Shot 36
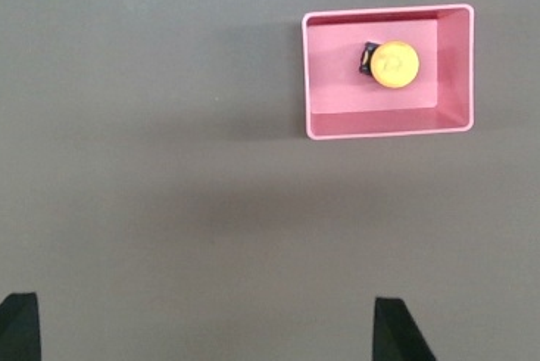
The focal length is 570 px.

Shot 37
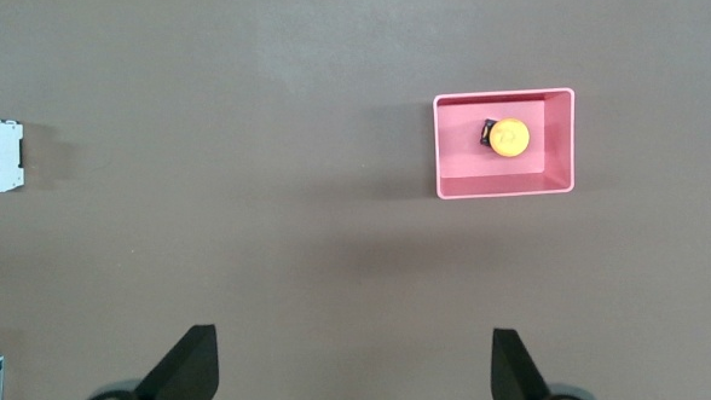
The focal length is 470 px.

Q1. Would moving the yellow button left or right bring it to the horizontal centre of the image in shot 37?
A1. left

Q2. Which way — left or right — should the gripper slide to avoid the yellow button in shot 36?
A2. left

